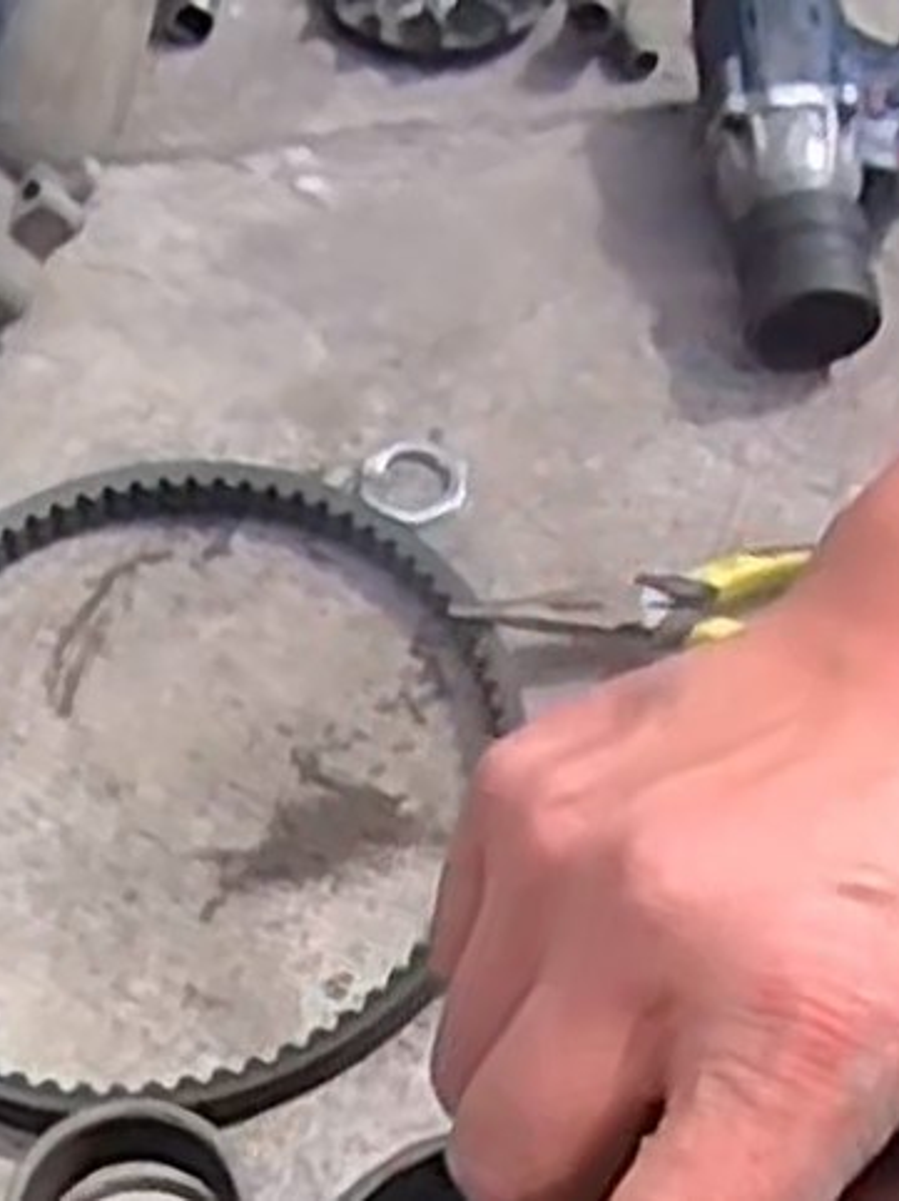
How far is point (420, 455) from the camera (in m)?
0.74
